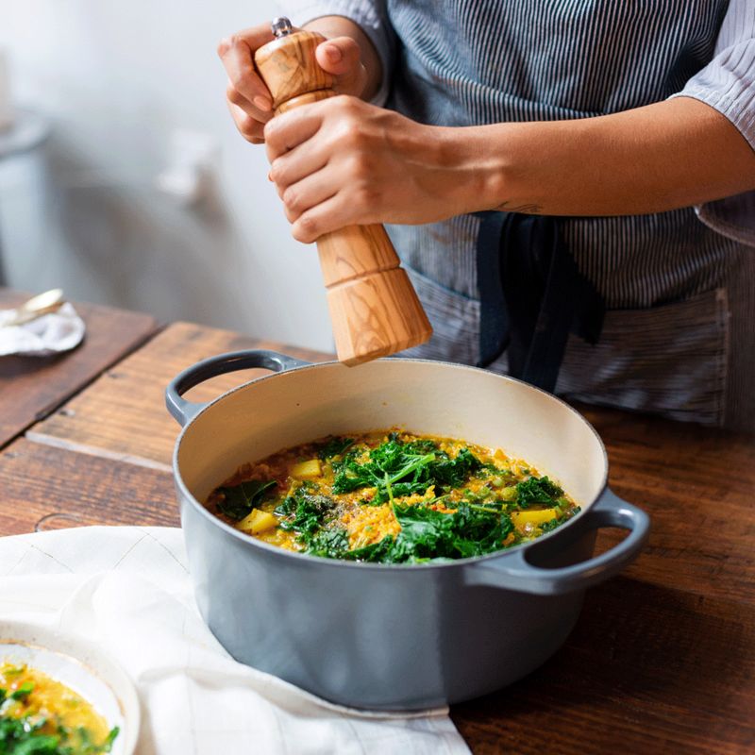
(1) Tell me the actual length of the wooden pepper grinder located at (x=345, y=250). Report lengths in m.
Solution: 0.202
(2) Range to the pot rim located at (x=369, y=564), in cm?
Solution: 73.4
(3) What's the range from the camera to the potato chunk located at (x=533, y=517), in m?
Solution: 0.877
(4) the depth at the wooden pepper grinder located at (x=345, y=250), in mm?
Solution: 851
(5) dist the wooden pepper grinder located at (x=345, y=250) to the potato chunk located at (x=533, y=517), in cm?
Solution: 19.4
